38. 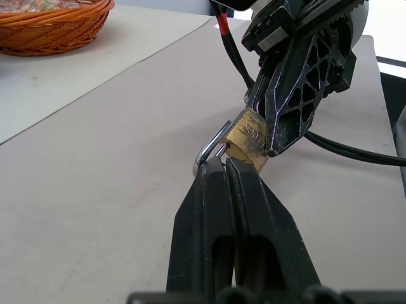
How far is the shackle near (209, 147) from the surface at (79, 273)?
4.6 inches
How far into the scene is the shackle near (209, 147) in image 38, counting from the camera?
4.6 inches
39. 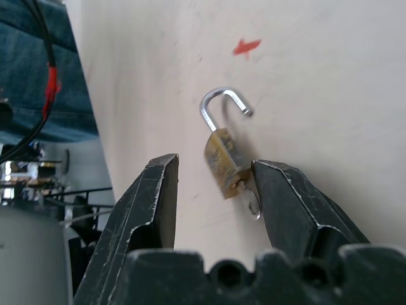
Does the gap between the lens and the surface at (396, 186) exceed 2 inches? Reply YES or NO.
YES
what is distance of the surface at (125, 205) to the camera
2.7 inches
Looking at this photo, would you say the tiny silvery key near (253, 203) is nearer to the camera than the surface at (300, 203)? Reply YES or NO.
NO
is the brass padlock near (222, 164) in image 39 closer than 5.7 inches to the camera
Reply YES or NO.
YES
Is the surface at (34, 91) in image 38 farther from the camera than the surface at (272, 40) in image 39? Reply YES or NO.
YES
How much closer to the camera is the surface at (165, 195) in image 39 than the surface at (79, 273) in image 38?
3.1 inches
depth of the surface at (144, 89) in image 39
7.7 inches
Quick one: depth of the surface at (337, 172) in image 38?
8.6 inches
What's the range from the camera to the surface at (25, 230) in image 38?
6.9 inches
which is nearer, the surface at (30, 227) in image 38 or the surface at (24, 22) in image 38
The surface at (30, 227) in image 38
